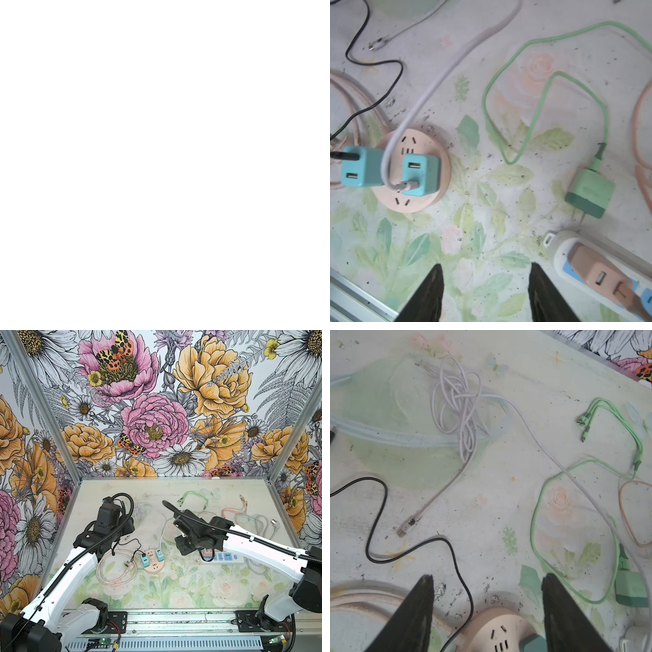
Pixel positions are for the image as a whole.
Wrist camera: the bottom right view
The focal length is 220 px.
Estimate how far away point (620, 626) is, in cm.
33.1
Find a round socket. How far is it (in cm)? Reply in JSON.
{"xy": [496, 626], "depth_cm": 23.9}
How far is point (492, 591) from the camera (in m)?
0.276
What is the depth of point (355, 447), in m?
0.264
